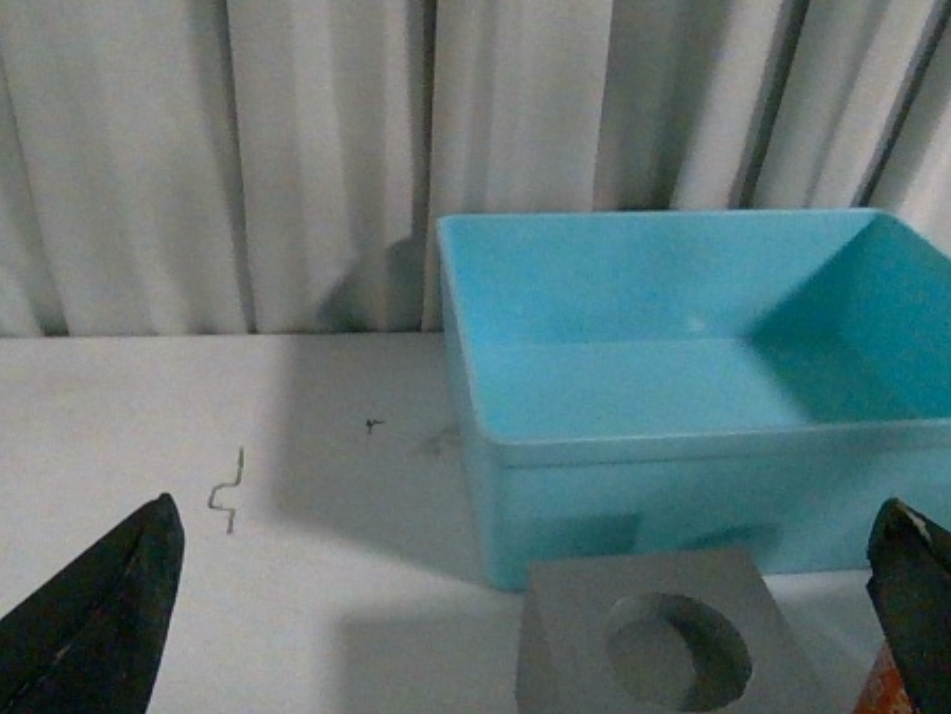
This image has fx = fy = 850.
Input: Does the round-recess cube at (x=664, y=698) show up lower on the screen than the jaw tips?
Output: yes
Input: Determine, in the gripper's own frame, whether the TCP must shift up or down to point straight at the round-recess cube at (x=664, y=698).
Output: down
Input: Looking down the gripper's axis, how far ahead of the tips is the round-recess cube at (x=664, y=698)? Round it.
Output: 11 centimetres
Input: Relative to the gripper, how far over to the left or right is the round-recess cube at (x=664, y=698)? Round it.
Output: right 7 centimetres
